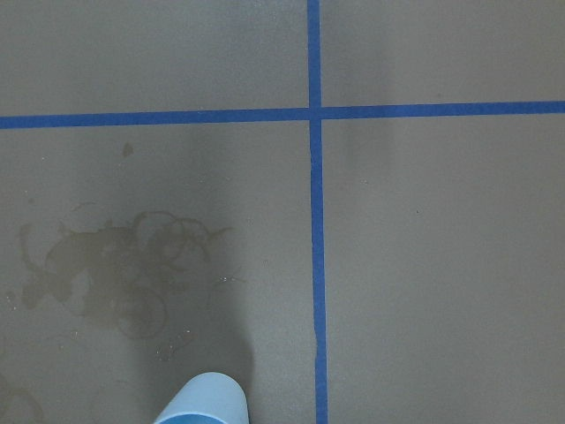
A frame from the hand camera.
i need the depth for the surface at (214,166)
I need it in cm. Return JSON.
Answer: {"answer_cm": 33.6}
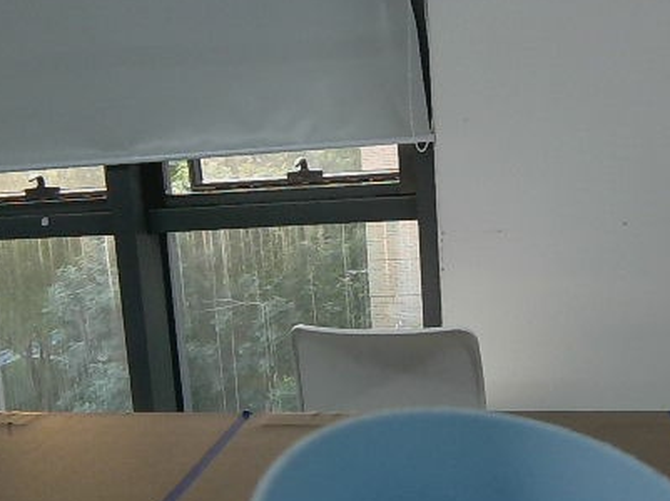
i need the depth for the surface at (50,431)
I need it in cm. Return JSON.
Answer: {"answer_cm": 75.4}
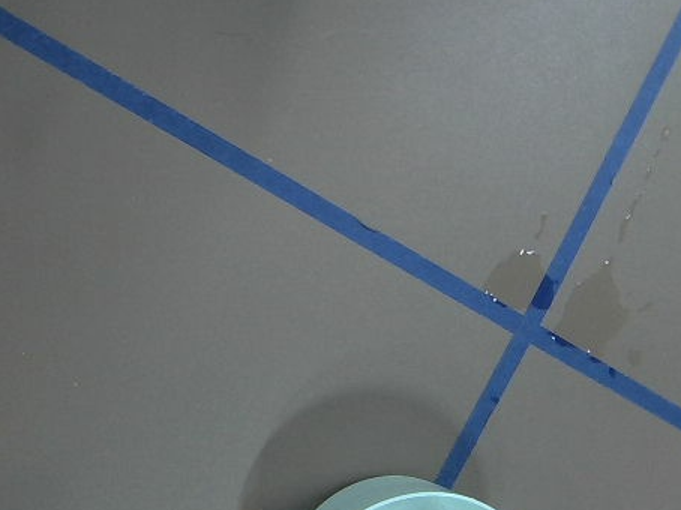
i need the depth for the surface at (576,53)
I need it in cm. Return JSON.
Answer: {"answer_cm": 33.4}
